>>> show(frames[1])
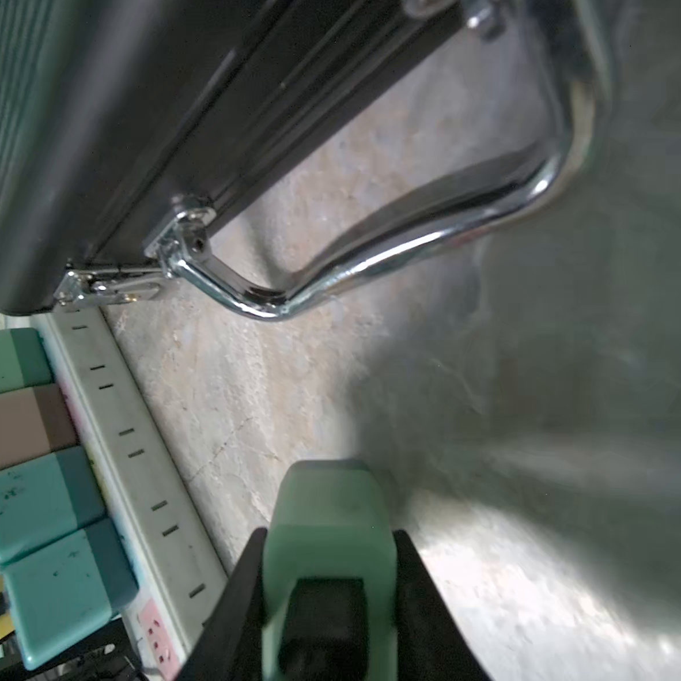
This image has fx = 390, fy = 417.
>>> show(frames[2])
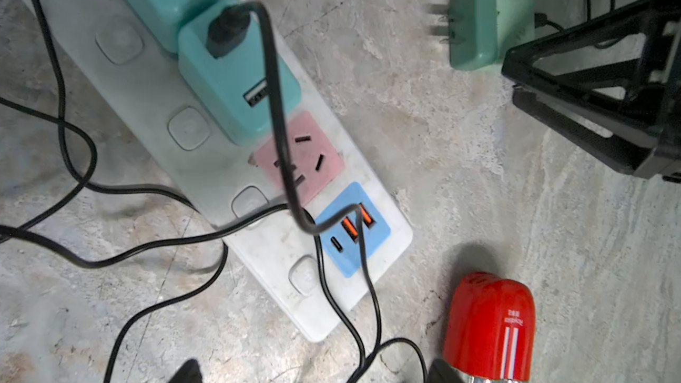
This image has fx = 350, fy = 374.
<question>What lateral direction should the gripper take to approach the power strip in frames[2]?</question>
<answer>Left</answer>
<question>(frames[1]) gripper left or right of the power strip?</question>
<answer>Right</answer>
